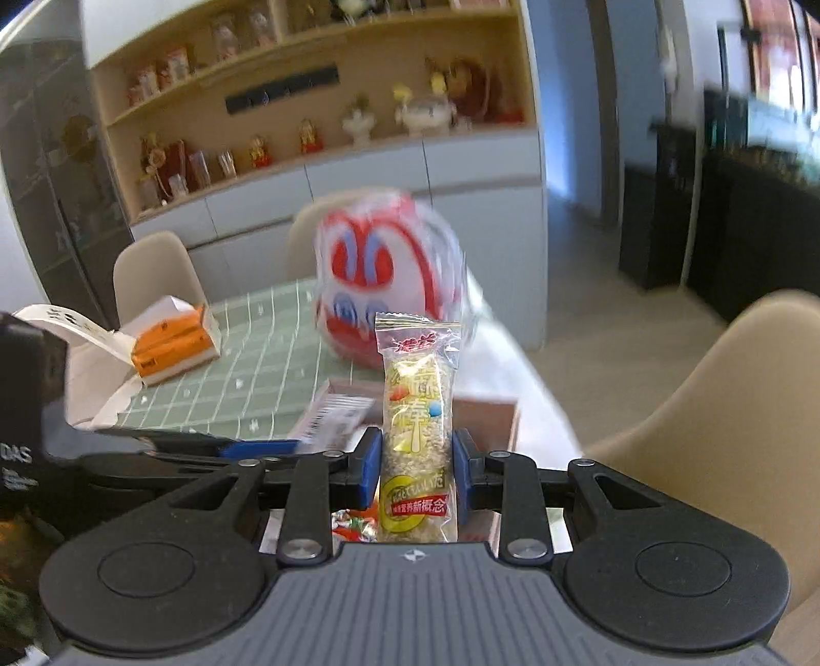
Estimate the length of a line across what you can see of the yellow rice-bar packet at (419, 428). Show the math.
True size ≈ 2.5 cm
Edges: (382, 428), (452, 428)
Size in the image = 452 − 382 = 70 px
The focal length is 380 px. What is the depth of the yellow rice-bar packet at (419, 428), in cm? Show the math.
Distance = focal length × true size / size in the image = 380 × 2.5 / 70 = 13.6 cm
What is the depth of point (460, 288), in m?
0.417
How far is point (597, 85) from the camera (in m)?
2.162
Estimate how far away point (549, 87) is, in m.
2.272
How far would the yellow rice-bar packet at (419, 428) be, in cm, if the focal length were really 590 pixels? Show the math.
Distance = focal length × true size / size in the image = 590 × 2.5 / 70 = 21.1 cm
